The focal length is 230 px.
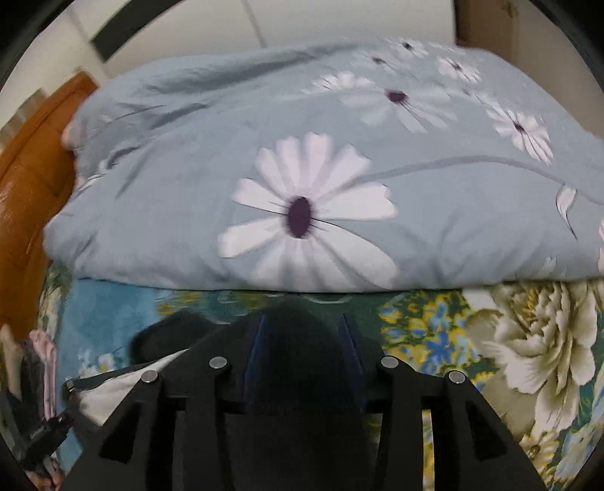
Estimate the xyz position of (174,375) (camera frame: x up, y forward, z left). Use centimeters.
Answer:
(-4.1, 6.6, 4.5)

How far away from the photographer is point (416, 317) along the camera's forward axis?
0.633 feet

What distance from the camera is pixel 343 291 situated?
0.737 ft

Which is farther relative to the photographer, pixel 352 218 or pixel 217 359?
pixel 352 218

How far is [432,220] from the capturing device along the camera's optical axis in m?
0.185

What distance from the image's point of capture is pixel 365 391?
6.6 centimetres

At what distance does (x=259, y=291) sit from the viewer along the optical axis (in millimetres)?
256

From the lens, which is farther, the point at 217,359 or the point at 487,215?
the point at 487,215

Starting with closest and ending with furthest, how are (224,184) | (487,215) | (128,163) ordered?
(487,215)
(224,184)
(128,163)

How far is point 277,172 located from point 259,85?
16.19 inches

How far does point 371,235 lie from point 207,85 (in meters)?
0.703

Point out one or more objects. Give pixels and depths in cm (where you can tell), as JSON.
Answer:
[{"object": "orange wooden headboard", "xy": [34, 150]}, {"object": "thick grey-blue duvet", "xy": [340, 169], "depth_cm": 23.9}]

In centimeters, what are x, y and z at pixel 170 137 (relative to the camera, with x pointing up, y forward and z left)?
(27.4, 41.7, 30.0)

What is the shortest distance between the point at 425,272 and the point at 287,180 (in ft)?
0.584

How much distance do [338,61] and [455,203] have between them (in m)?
0.549

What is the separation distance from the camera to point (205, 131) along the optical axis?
39.2 cm

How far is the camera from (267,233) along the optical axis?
237 millimetres

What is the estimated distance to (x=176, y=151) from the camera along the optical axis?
1.287 ft
